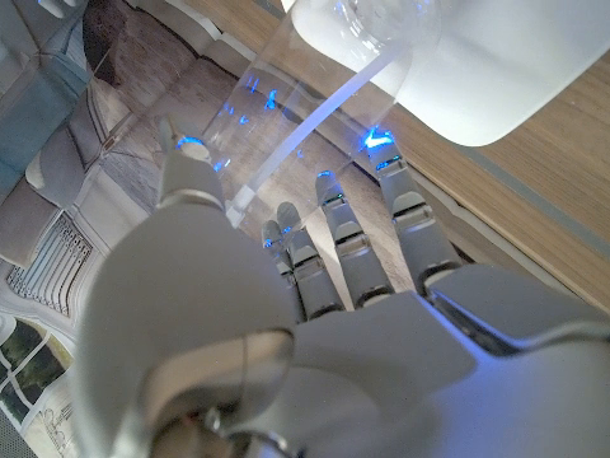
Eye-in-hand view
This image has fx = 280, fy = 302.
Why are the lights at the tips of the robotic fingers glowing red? The lights at the fingertips are not red; they are blue.
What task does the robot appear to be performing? The robotic hand appears to be grasping or handling a clear container with a tube inside it.
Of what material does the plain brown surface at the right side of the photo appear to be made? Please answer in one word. Wood
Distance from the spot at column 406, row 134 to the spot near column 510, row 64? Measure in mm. 180
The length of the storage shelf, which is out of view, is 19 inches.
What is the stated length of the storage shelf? 19 inches
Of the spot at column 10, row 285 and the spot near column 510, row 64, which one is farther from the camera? spot at column 10, row 285
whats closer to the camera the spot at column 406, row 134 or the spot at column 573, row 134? spot at column 573, row 134
